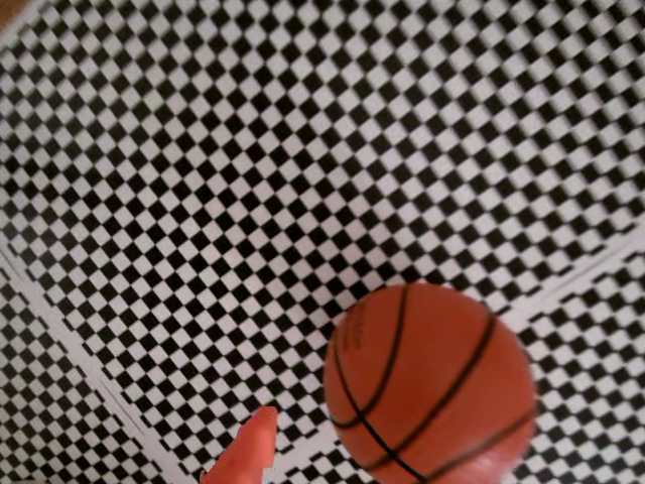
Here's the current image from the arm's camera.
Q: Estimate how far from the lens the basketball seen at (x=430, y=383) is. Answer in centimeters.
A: 9.3 centimeters
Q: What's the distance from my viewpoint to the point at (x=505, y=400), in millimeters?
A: 93 millimeters
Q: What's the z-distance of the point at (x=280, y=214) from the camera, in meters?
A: 0.141 meters
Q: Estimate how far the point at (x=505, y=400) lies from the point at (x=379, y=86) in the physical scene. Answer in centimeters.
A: 11.2 centimeters
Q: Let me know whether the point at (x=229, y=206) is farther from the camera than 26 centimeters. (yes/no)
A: no
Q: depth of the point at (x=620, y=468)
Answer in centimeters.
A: 15.2 centimeters
